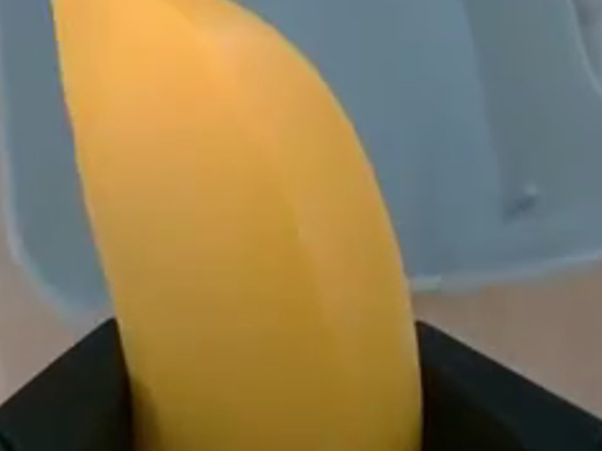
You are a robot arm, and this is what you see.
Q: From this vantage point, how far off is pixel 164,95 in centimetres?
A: It's about 8.2 cm away.
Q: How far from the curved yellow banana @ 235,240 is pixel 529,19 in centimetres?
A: It comes to 17.3 cm.
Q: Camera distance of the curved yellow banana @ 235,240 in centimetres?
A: 8.0 cm or so.
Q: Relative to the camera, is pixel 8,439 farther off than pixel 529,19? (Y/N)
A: N
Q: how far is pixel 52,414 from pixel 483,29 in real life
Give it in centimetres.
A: About 20.7 cm.
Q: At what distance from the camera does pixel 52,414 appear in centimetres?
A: Its depth is about 7.5 cm.
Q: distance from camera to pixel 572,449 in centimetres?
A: It's 7.3 cm away.
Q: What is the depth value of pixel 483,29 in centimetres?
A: Roughly 25.2 cm from the viewpoint.
